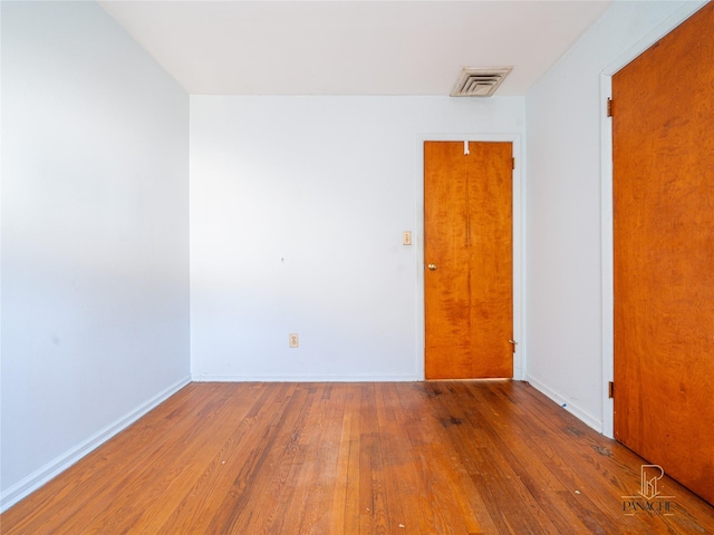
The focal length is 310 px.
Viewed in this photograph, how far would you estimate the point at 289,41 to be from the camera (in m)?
2.05

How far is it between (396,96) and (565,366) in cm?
251

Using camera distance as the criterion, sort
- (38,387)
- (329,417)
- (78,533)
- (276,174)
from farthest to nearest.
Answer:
(276,174)
(329,417)
(38,387)
(78,533)

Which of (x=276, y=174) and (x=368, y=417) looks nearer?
(x=368, y=417)

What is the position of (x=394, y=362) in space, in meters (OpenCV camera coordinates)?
(0.33, 0.83, 2.73)

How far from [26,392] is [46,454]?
33cm

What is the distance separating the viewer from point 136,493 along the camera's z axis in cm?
139

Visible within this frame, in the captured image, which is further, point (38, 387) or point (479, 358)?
point (479, 358)

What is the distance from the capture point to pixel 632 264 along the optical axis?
5.43ft

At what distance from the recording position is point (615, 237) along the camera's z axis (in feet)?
5.82

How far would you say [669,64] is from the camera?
56.9 inches

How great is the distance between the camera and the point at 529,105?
8.73 ft

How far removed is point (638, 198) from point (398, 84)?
1842mm

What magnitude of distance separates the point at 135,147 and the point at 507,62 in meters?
2.67

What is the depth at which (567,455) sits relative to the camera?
1.63 metres

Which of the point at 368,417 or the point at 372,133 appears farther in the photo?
the point at 372,133

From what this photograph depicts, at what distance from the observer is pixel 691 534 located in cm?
114

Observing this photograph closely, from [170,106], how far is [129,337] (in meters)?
1.77

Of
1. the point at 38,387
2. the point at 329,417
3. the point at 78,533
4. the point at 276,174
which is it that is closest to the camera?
the point at 78,533

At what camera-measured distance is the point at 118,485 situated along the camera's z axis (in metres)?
1.44

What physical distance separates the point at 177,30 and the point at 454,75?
6.37 feet

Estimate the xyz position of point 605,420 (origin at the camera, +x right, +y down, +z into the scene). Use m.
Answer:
(1.45, 0.89, 1.82)

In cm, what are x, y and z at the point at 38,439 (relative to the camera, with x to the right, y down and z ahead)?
(-146, 79, 144)
